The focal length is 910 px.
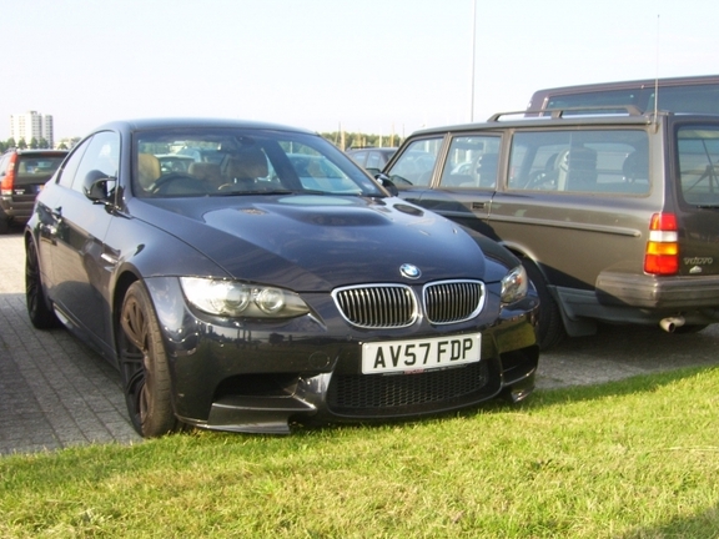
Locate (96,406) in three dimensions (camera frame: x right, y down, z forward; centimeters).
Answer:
(-143, 75, 493)

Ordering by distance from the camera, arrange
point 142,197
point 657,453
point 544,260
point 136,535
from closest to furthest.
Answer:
point 136,535 < point 657,453 < point 142,197 < point 544,260

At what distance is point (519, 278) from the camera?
4.69 m

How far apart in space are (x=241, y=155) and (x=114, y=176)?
76cm

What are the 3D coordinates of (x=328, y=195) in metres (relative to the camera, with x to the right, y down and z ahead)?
(-0.18, -0.44, 5.38)

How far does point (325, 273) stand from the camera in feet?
13.3

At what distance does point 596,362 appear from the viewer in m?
6.25

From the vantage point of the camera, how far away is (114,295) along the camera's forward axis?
463cm

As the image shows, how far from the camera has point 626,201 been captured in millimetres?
5871

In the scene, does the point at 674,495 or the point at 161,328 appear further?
the point at 161,328

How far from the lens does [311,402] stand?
3.95 meters

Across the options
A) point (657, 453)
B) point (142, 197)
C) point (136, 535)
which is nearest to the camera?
point (136, 535)

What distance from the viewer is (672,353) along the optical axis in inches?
260

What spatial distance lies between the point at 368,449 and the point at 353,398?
31 centimetres

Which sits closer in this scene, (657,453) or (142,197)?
(657,453)

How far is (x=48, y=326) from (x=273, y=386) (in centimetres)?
366

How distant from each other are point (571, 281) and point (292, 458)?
10.2 feet

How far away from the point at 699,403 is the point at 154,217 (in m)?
2.97

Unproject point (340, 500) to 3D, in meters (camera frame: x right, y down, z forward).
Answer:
(-0.07, 0.82, 3.19)

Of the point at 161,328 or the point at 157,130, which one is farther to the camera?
the point at 157,130

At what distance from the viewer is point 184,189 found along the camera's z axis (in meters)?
5.09

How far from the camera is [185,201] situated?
16.0ft

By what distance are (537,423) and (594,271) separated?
79.6 inches
